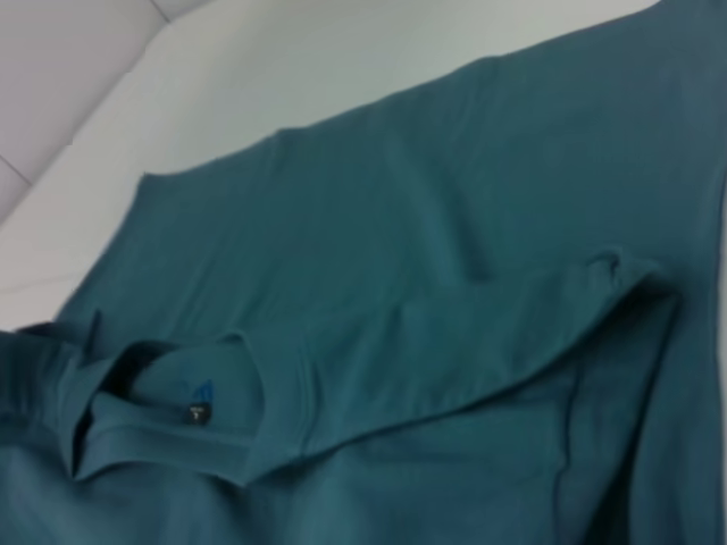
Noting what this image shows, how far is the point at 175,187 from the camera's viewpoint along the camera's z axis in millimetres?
653

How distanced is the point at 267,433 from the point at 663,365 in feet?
0.634

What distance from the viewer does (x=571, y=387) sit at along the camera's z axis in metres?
0.279

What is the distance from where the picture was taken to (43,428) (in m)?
0.476

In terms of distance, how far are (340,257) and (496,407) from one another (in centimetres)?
17.4

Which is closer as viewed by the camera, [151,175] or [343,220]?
[343,220]

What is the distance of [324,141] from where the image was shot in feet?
1.823

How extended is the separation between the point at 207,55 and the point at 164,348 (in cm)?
56.3

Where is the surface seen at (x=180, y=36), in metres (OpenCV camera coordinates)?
(-0.284, -0.358, 1.041)

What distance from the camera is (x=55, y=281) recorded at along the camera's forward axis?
2.173 ft

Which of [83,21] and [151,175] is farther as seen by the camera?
[83,21]

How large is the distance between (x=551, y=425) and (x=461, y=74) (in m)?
0.314

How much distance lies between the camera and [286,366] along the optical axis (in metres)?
0.384

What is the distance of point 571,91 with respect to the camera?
42.1 cm

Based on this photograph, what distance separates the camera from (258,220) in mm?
523

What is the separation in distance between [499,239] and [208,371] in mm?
192

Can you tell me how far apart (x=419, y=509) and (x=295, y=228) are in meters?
0.255

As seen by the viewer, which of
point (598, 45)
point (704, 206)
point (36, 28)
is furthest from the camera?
point (36, 28)

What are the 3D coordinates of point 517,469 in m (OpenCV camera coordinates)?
(0.057, 0.074, 0.265)

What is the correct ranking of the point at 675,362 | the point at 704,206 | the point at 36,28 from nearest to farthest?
the point at 675,362 → the point at 704,206 → the point at 36,28

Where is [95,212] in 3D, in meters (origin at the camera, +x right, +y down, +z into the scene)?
(-0.289, -0.066, 0.732)

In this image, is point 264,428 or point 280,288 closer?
point 264,428

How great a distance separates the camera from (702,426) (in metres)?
0.245
